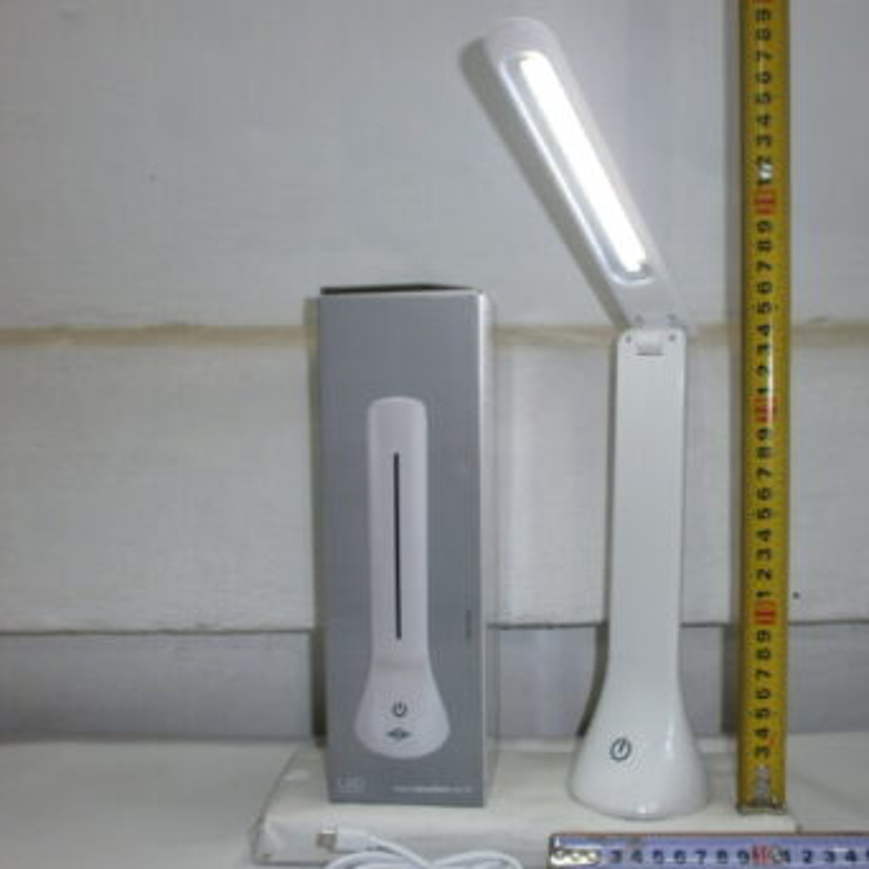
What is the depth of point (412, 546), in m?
0.49
